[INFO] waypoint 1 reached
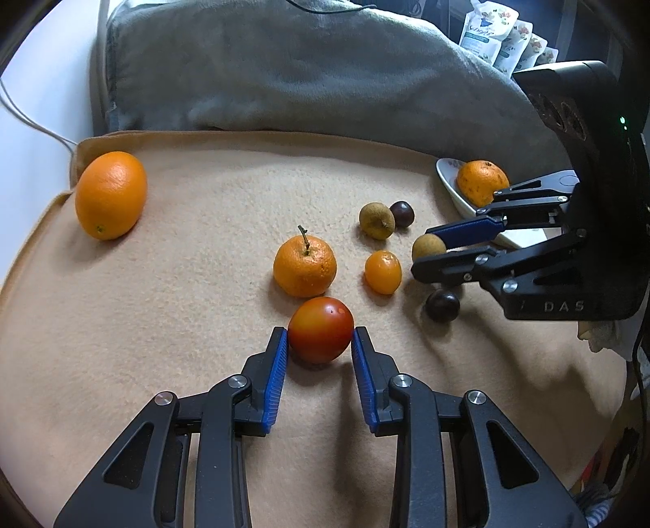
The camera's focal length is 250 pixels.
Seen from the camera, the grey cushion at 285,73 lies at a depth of 191 mm.
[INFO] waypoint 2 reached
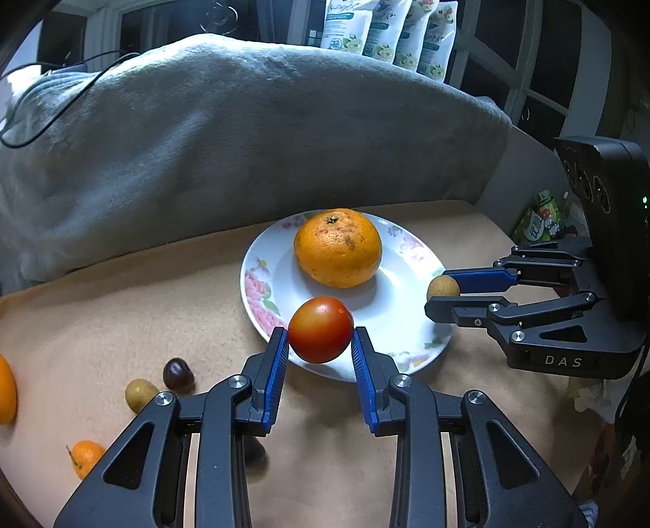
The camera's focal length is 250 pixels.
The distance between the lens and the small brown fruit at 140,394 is 112 mm.
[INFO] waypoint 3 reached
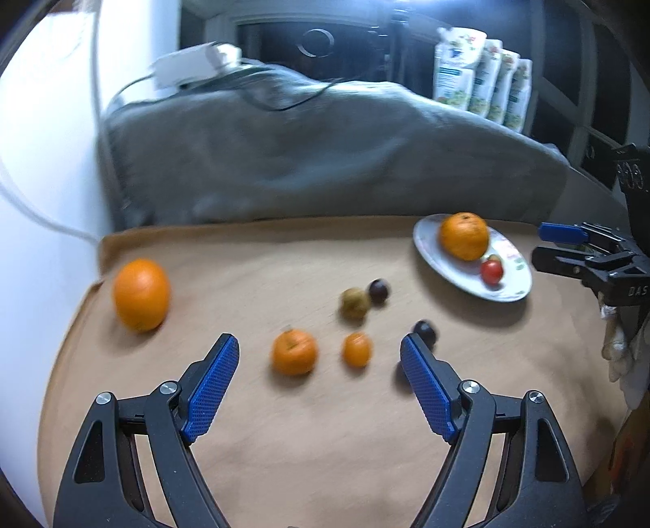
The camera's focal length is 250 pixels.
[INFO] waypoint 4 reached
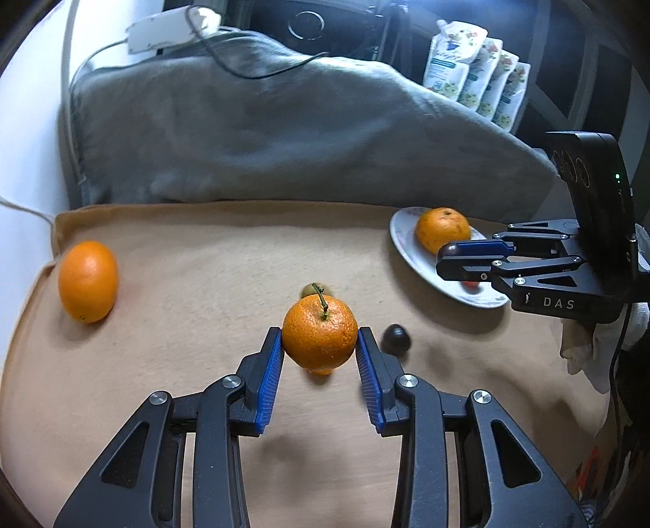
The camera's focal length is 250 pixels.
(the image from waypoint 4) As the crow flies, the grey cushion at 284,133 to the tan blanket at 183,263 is 167 mm.
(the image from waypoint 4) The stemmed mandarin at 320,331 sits 104 mm from the camera.
